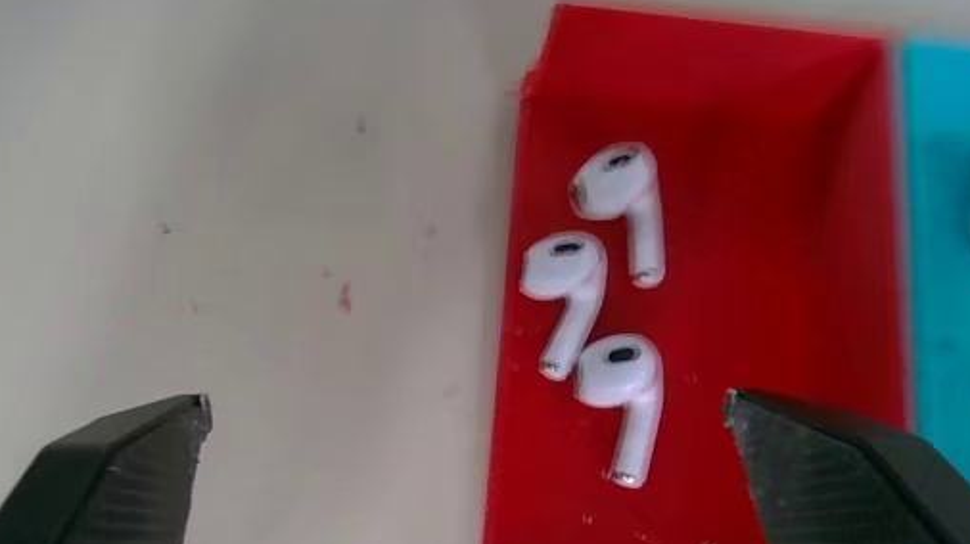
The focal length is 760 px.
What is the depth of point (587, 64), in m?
0.180
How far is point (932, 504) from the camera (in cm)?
6.6
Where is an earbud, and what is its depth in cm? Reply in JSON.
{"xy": [620, 366], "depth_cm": 16.8}
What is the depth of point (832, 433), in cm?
7.8
